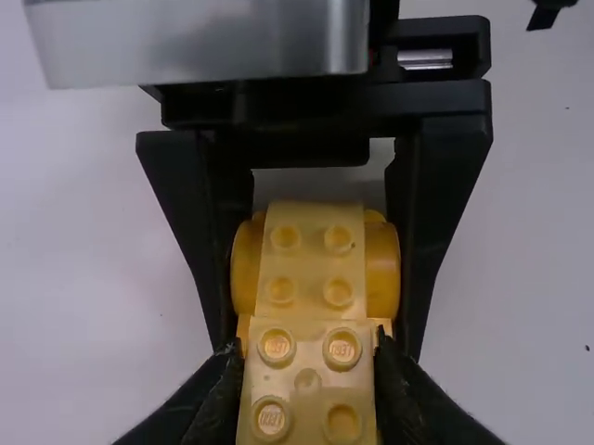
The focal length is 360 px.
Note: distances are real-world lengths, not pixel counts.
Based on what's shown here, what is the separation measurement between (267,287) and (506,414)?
92mm

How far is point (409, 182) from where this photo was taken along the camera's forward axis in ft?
0.33

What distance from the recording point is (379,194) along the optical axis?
16.8 cm

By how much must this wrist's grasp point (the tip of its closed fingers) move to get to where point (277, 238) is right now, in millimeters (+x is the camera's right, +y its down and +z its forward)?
(-9, -31, 18)

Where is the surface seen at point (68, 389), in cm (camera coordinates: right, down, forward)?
(-8.7, 6.0, 13.2)

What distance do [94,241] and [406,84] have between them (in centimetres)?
14.8

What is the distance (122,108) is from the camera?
208 mm

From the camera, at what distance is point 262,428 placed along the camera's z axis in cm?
8.3

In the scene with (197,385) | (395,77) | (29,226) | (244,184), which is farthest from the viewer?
(29,226)

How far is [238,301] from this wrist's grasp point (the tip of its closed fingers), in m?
0.03

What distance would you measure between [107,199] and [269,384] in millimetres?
134

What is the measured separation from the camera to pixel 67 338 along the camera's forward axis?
14.2 centimetres

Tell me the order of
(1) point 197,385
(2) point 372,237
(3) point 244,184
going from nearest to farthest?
(1) point 197,385
(2) point 372,237
(3) point 244,184

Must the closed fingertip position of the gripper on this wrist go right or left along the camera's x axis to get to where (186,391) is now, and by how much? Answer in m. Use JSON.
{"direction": "left", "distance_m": 0.022}

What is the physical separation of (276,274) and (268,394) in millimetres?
33

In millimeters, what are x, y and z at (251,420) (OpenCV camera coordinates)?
(-12, 44, 82)

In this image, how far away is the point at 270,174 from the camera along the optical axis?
0.18m

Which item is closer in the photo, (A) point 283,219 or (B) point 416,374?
(B) point 416,374

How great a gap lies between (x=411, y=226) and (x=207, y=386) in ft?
0.22

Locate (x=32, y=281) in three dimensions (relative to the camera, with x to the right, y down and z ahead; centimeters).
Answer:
(-11.8, 2.4, 15.5)

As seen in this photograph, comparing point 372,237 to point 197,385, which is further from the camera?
point 372,237

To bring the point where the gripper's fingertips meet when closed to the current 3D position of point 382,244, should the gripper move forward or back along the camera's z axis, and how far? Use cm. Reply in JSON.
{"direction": "forward", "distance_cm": 1.9}

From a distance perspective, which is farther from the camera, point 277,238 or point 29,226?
point 29,226

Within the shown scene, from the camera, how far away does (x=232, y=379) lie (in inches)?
3.13

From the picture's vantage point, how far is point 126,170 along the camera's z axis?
18.4 centimetres

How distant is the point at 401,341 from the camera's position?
11.7 cm

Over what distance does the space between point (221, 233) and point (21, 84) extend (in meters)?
0.21
